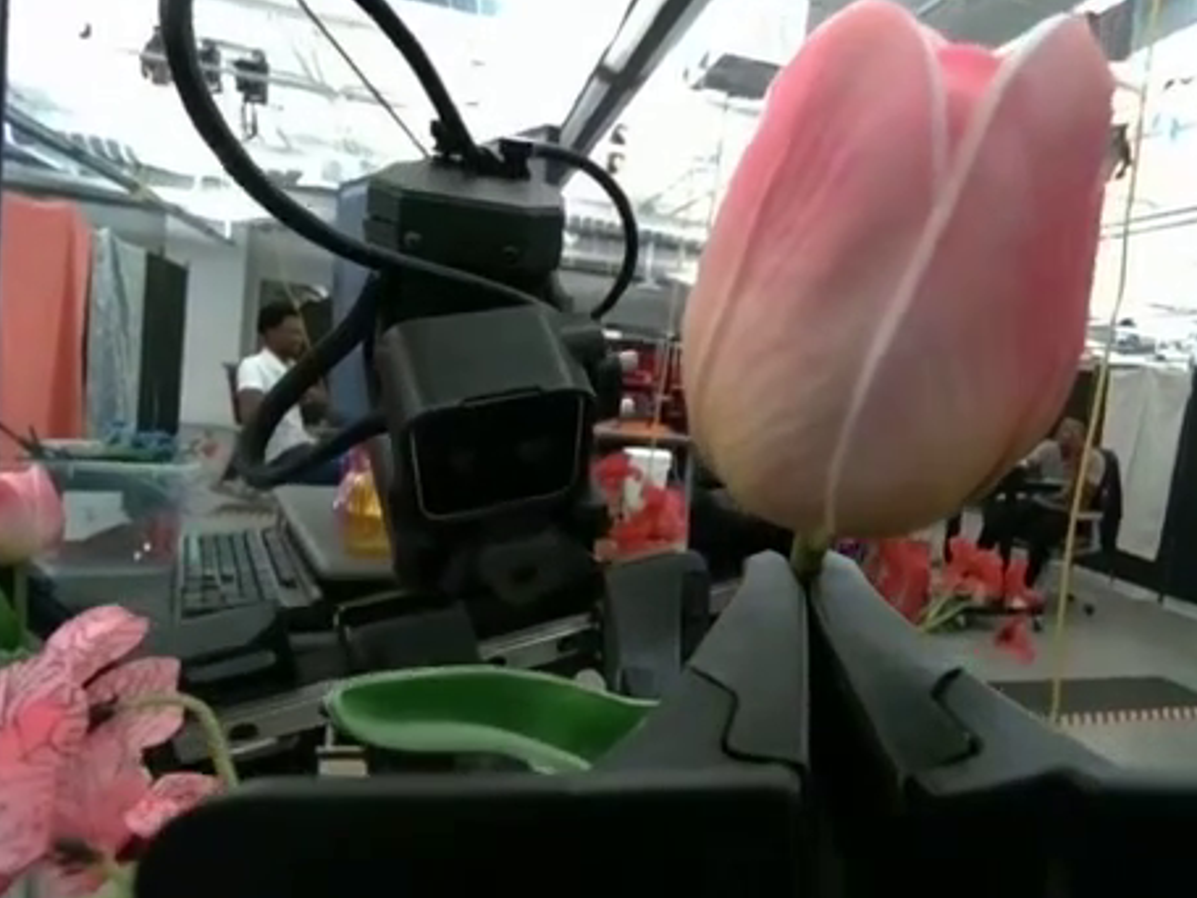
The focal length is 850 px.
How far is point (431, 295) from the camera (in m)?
0.253
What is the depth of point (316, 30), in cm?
467.5
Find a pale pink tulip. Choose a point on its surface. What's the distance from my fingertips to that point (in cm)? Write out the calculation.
Where the fingertips would meet: at (801, 599), depth ≈ 10.9 cm
Pale pink tulip: at (883, 321), depth ≈ 9.8 cm
Forward = object depth - fingertip depth = 9.8 - 10.9 = -1.1 cm
Right of the fingertips ≈ 0.8 cm
Down from the fingertips ≈ -3.4 cm
Straight-line distance = √(forward² + right² + down²) = √((-1.1)² + 0.8² + (-3.4)²) = 3.7 cm
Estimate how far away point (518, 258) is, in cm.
25.9
